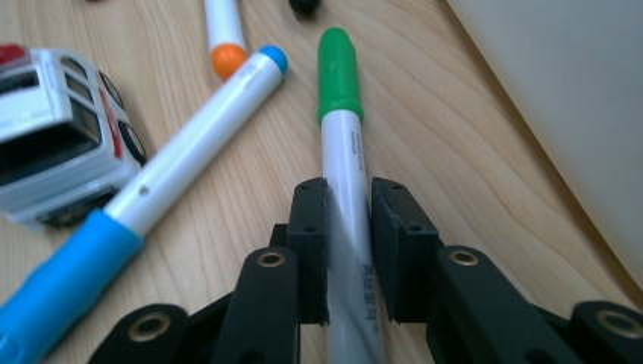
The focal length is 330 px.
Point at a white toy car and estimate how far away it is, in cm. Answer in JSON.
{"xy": [72, 150], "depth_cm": 9.5}
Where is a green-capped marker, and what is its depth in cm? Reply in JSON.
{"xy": [335, 52], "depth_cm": 12.3}
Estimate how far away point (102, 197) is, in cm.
10.6
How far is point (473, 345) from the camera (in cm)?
5.1
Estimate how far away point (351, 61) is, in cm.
12.3
